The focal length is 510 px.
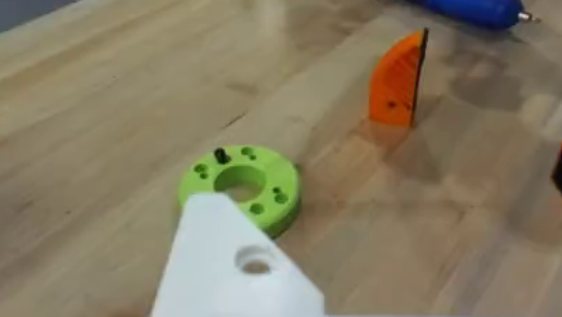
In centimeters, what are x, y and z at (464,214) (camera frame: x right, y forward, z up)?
(13.7, 37.5, -4.2)

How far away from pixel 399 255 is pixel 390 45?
0.903 feet

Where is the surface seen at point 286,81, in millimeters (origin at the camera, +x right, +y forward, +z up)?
(6, 509, 77)

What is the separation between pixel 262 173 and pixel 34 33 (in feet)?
1.21

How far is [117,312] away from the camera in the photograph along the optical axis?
1.101ft

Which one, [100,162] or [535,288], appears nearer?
[535,288]

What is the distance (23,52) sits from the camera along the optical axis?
0.57 m

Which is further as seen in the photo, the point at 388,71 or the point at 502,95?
the point at 502,95

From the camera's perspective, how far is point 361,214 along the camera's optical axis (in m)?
0.38

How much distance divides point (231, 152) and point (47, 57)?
27.8 cm

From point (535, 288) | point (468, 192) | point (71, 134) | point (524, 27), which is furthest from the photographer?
point (524, 27)

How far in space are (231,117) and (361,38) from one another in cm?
18.7

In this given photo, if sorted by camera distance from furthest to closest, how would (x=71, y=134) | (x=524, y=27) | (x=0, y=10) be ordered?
1. (x=0, y=10)
2. (x=524, y=27)
3. (x=71, y=134)

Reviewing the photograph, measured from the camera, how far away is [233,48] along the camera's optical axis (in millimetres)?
557

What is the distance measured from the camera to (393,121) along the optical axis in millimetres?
450

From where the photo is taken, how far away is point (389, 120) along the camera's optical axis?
0.45 meters

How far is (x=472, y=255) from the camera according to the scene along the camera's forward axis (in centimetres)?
34.9

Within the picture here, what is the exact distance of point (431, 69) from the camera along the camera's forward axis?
0.51 m

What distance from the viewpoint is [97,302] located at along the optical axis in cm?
34.2

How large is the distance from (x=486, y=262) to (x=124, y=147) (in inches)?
11.98

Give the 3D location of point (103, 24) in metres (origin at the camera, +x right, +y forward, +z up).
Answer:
(-0.205, 0.607, 0.156)

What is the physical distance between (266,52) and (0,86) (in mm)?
264

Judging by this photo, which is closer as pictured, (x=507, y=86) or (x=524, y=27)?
(x=507, y=86)
